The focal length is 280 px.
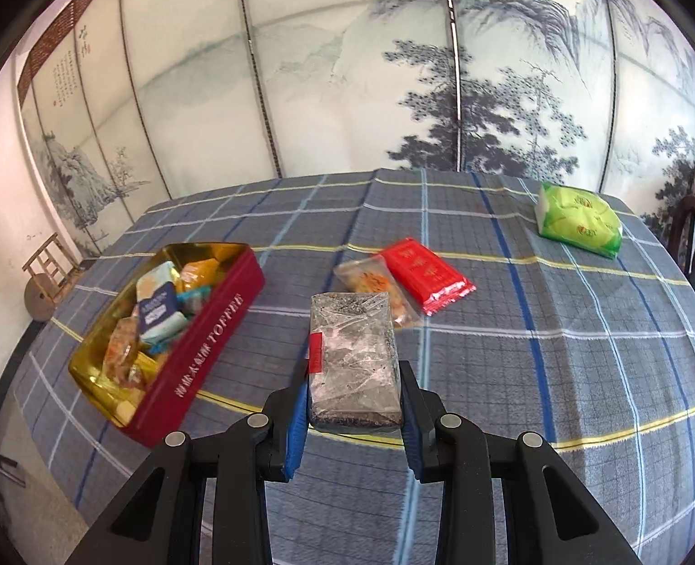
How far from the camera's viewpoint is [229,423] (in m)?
0.19

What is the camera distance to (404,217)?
1.285 feet

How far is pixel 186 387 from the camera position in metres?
0.20

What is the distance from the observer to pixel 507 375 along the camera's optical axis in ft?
0.63

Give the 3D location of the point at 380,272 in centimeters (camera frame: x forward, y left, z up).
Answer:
(28.1, -3.3, 1.0)

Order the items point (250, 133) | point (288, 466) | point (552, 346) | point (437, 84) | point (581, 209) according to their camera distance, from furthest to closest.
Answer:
point (250, 133) > point (437, 84) > point (581, 209) > point (552, 346) > point (288, 466)

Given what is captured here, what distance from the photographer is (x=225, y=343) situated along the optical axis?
0.26 m

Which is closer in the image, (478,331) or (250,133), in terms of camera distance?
(478,331)

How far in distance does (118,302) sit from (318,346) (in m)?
0.33

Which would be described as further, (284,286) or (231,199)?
(231,199)

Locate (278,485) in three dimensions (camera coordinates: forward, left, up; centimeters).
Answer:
(15.3, 4.9, -14.1)

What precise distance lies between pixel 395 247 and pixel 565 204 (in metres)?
0.25

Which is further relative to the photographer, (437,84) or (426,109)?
(426,109)

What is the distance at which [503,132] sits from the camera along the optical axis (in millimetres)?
538

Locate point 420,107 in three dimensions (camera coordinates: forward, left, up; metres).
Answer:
(0.551, -0.170, 0.417)

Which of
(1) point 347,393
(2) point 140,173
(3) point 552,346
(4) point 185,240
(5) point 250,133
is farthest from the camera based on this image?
(2) point 140,173

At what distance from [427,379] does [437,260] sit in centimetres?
13.8

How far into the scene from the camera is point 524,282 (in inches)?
10.39

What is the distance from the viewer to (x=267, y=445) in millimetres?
70

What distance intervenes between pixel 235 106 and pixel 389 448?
2.761ft

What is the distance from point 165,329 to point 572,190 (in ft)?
1.80

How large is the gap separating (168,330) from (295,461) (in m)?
0.24

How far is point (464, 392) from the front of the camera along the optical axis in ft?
0.62
